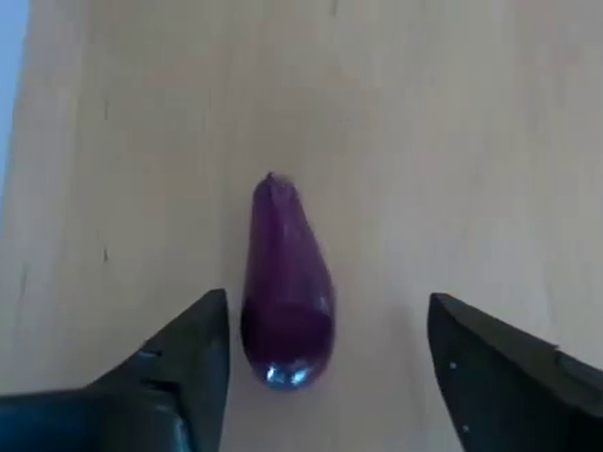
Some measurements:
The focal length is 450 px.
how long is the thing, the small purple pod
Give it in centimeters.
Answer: 5.7
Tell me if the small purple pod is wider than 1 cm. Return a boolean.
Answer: True
